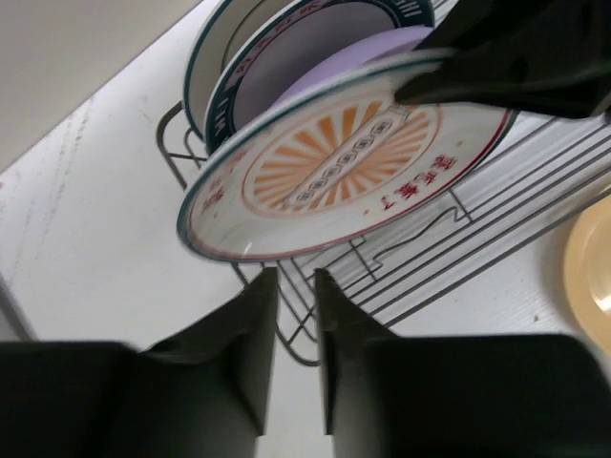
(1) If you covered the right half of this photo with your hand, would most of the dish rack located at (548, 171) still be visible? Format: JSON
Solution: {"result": "no"}
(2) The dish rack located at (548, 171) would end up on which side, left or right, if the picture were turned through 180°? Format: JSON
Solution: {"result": "left"}
